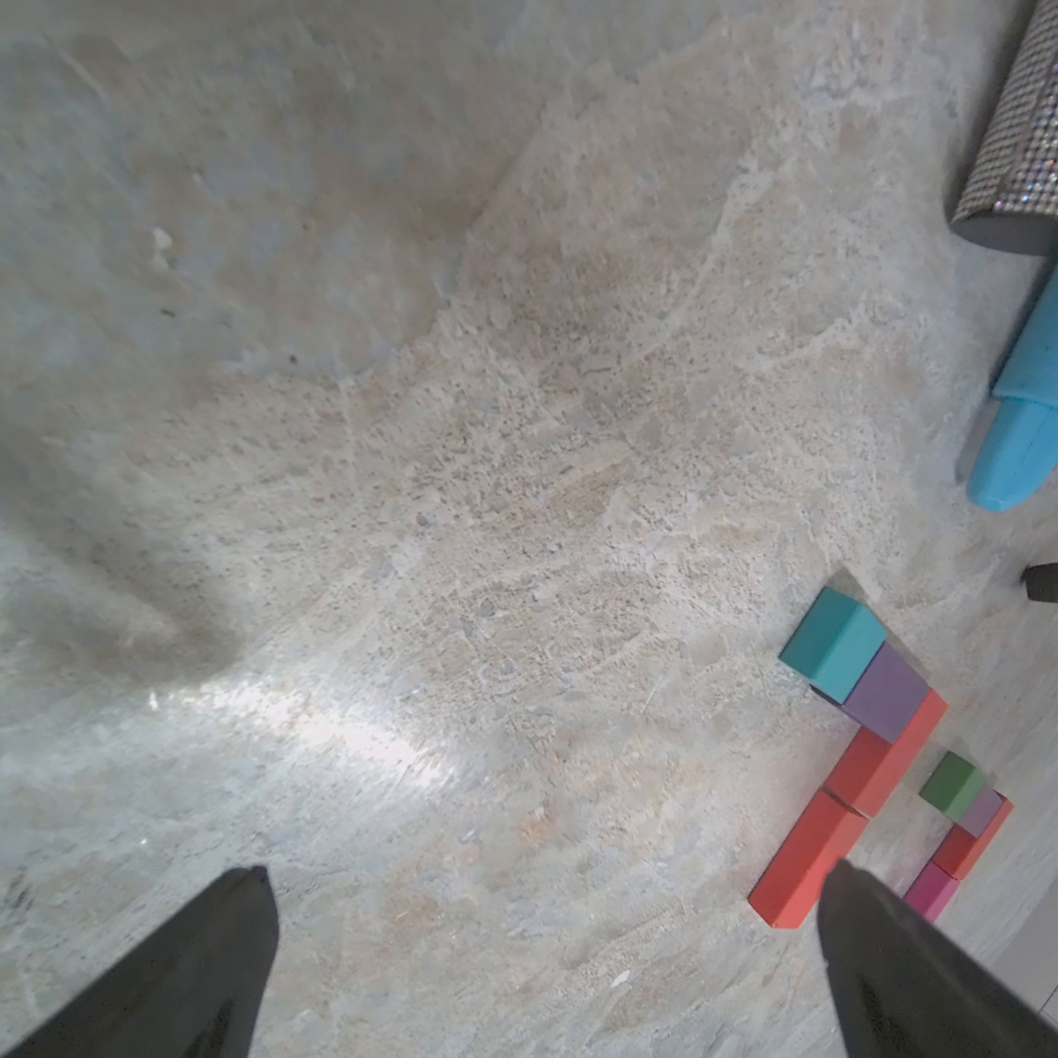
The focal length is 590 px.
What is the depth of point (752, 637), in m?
0.198
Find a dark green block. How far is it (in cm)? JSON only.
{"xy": [951, 791], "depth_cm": 32.3}
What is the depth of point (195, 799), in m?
0.120
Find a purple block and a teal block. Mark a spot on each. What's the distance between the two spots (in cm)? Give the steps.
Purple block: pixel (892, 689), depth ≈ 23.2 cm
Teal block: pixel (833, 644), depth ≈ 19.9 cm
Gap across the image ≈ 4.5 cm
Depth gap = 23.2 − 19.9 = 3.3 cm
Straight-line distance = √(gap across the image² + depth gap²) = √(4.5² + 3.3²) = 5.6 cm
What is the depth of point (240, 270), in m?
0.093
